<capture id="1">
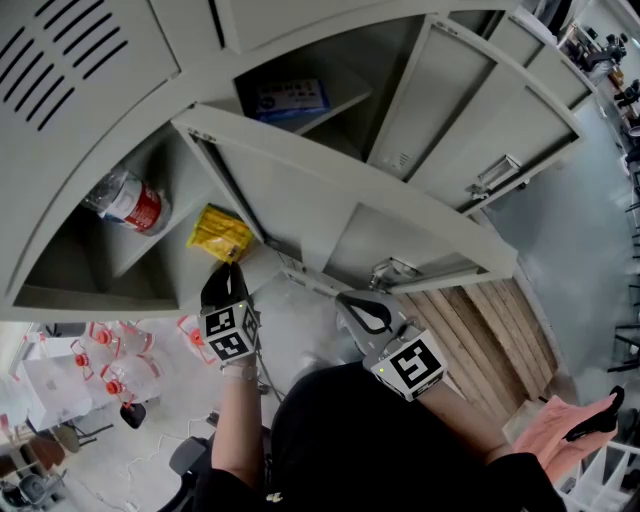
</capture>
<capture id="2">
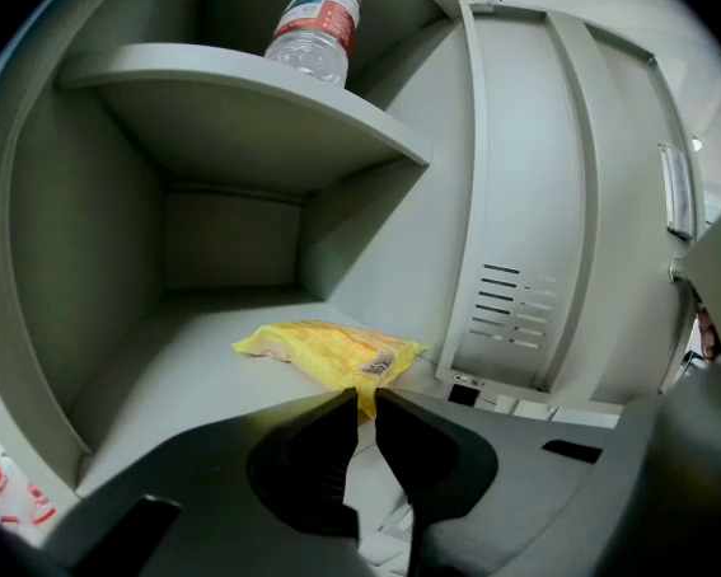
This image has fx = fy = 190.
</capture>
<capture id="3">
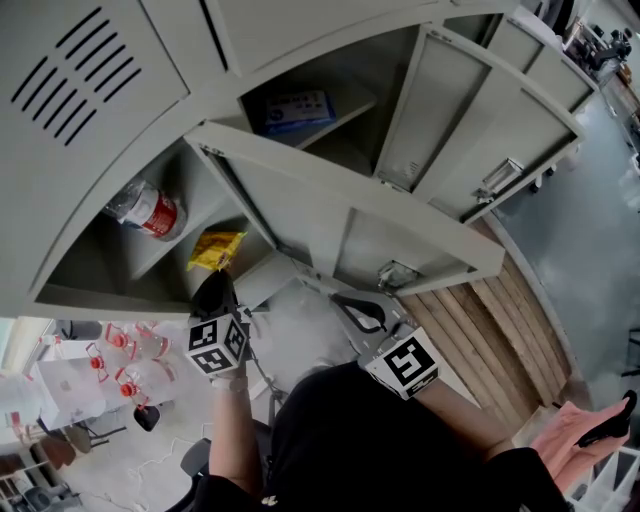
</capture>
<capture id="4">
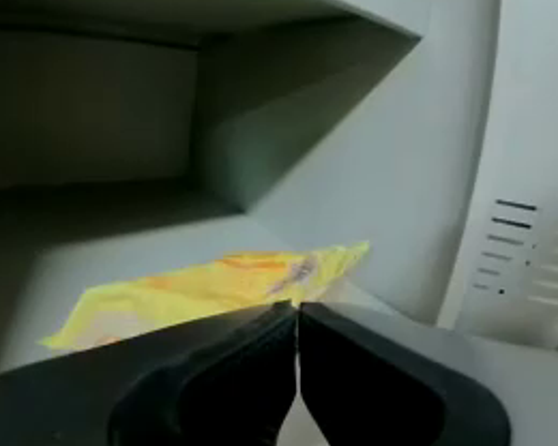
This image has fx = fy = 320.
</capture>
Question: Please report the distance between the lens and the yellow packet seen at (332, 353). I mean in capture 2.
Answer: 5.3 in

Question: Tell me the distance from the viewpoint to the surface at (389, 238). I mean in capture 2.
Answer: 8.6 in

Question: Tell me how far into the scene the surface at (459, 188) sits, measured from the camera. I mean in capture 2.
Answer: 5.9 in

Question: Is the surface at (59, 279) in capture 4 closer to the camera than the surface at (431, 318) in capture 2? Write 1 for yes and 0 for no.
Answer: 0

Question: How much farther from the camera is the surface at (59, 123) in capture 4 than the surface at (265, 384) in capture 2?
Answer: 9.7 in

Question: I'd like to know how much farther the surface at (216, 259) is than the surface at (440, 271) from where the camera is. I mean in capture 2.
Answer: 7.7 in

